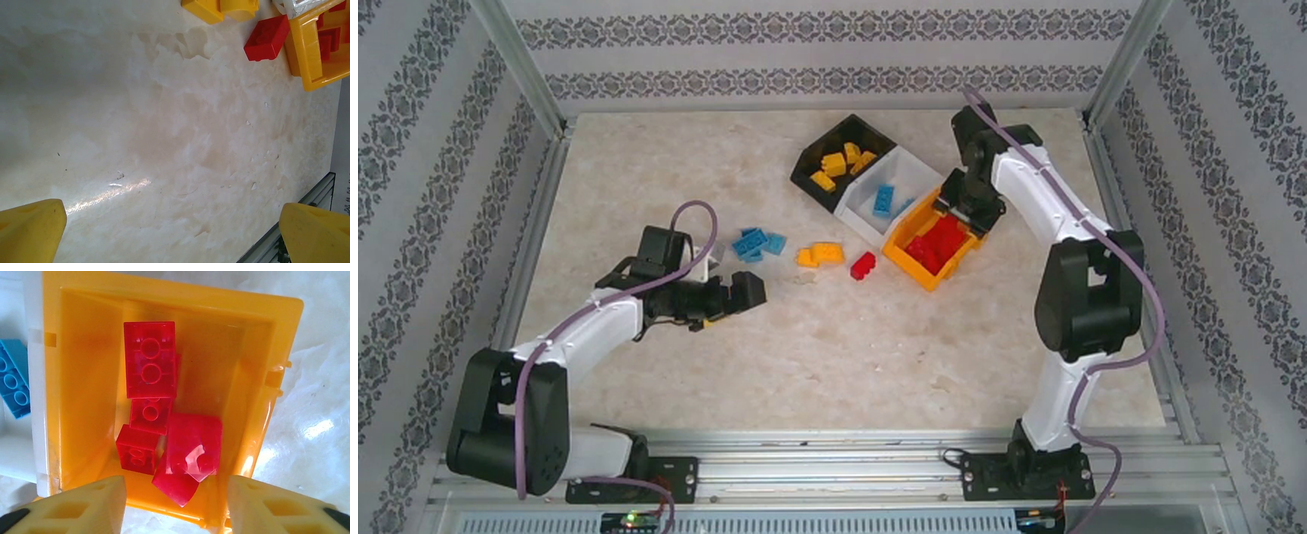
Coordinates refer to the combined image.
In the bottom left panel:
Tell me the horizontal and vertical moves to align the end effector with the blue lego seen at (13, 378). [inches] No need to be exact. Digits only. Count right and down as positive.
(-5, -1)

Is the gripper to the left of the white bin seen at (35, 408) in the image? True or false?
False.

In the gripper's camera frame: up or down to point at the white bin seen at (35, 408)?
up

